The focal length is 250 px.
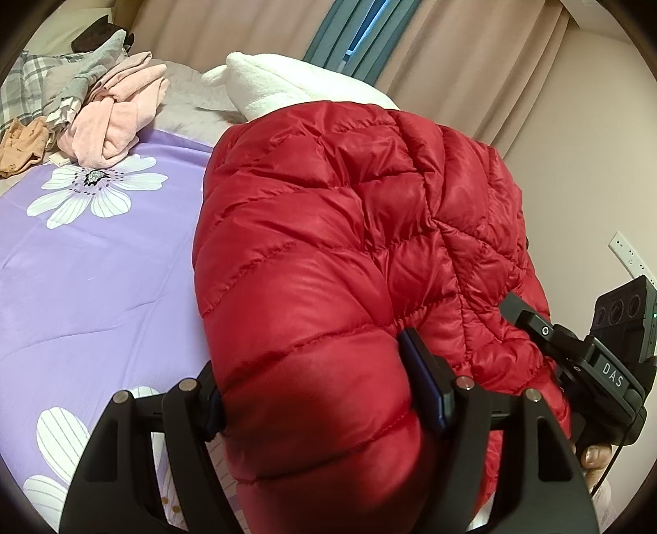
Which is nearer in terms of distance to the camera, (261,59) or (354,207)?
(354,207)

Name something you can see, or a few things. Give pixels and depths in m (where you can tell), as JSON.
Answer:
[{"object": "bed", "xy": [82, 288]}, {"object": "red jacket", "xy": [329, 255], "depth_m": 0.095}]

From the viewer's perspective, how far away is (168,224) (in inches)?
9.73

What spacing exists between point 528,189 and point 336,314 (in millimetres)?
1363

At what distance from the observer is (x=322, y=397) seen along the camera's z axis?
68 millimetres

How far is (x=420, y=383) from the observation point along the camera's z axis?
8.0cm

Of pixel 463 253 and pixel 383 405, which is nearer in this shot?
pixel 383 405

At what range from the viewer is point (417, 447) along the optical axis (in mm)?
64

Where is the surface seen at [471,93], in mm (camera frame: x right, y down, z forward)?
(672, -828, 833)

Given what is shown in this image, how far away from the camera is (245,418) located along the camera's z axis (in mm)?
70

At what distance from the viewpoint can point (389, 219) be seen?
0.378 ft

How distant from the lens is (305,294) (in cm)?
8.3

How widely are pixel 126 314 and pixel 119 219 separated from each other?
0.437 ft

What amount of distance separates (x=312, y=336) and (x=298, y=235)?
0.04 metres

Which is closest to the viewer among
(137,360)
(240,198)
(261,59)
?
(240,198)

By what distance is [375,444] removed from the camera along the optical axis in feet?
0.20

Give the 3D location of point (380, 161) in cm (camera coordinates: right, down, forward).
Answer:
(2.6, -5.3, 11.6)

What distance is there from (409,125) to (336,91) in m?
0.34
